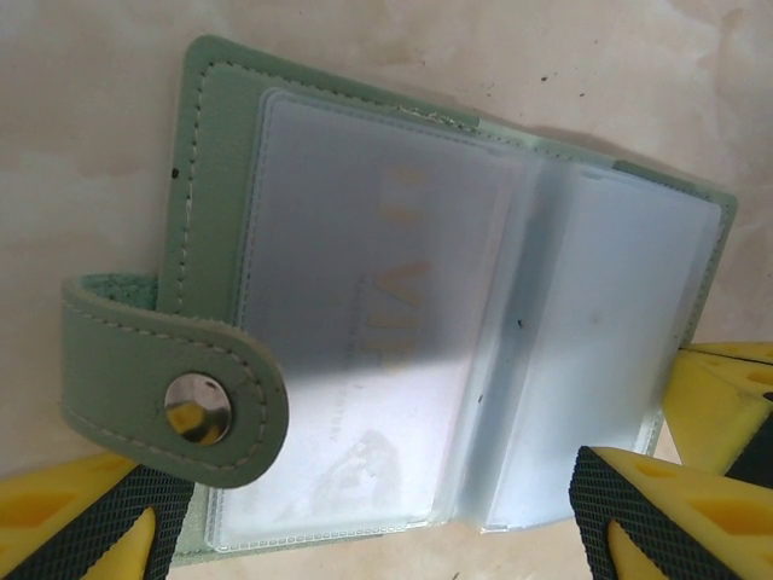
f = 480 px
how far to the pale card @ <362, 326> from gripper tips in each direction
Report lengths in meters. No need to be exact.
0.00 m to the left, then 0.02 m up, then 0.02 m forward.
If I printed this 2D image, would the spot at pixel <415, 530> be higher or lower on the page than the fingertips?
Lower.
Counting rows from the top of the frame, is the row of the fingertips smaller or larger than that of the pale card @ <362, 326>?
Larger.
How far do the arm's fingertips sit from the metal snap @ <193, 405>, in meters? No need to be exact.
0.04 m.
